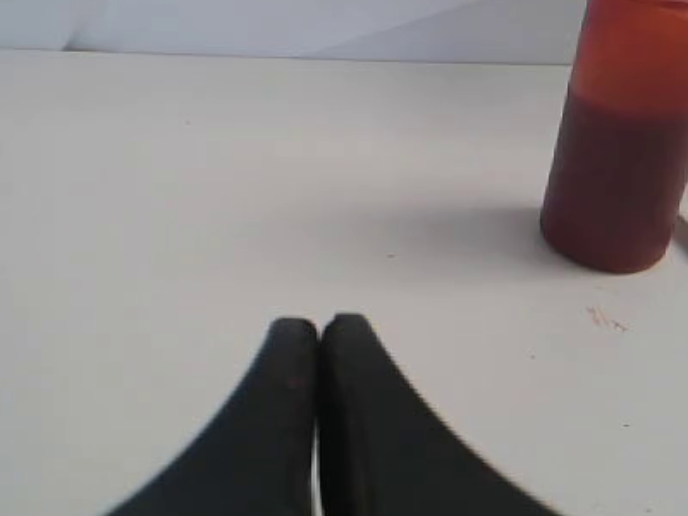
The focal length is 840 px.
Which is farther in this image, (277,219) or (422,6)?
(422,6)

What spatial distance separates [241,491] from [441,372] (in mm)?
317

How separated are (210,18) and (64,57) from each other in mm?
119

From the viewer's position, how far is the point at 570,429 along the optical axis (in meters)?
0.37

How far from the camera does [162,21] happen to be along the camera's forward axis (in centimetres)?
63.9

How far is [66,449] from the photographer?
341mm

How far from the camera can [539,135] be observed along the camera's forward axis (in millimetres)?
584

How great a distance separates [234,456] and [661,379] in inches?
13.62

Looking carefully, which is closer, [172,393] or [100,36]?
[172,393]

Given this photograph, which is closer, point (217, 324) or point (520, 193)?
point (217, 324)

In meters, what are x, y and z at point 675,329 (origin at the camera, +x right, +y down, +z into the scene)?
(0.159, 0.034, 0.422)

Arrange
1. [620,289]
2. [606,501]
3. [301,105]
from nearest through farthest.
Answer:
[606,501]
[620,289]
[301,105]

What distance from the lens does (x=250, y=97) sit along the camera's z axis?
1.995ft

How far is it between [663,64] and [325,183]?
20.5cm

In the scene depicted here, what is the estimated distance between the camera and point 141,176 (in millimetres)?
510

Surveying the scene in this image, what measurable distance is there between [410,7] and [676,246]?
0.29 meters

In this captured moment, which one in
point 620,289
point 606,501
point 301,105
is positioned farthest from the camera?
point 301,105

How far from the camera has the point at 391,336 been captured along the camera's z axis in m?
0.41

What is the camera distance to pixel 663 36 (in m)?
0.39

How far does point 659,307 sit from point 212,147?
283 mm

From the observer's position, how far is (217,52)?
0.66 meters

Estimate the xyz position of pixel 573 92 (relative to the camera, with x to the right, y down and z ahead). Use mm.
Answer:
(118, -86, 436)

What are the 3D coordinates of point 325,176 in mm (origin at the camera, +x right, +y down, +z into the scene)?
(-11, -51, 522)
